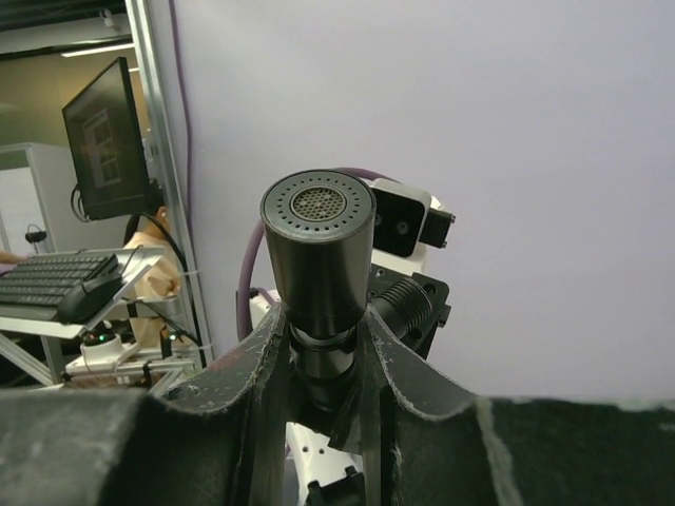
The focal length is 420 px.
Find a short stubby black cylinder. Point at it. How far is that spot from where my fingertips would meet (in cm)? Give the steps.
Where the fingertips would meet: at (327, 312), depth ≈ 14.9 cm
Short stubby black cylinder: at (317, 213), depth ≈ 10.6 cm
Ahead = object depth - fingertip depth = 10.6 - 14.9 = -4.3 cm
Right of the fingertips ≈ -0.1 cm
Down from the fingertips ≈ -3.1 cm
Total distance = sqrt(ahead^2 + right^2 + down^2) = sqrt((-4.3)^2 + (-0.1)^2 + (-3.1)^2) = 5.3 cm
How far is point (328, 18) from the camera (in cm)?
65.7
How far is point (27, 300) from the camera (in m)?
0.651
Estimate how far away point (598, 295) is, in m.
0.712
